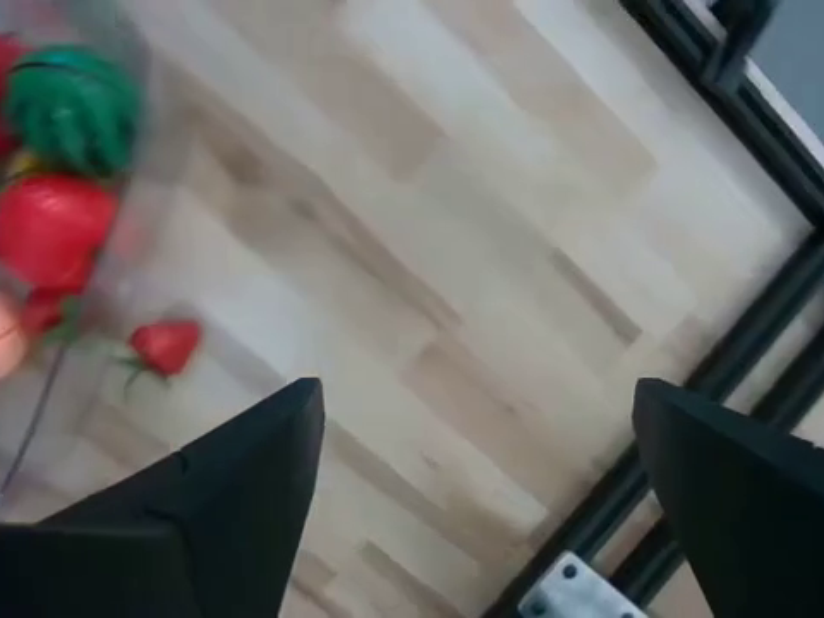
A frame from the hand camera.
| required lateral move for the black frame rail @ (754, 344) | Right |
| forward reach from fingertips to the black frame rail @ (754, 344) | 24 centimeters |
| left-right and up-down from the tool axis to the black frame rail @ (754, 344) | Right by 20 centimeters; down by 10 centimeters |
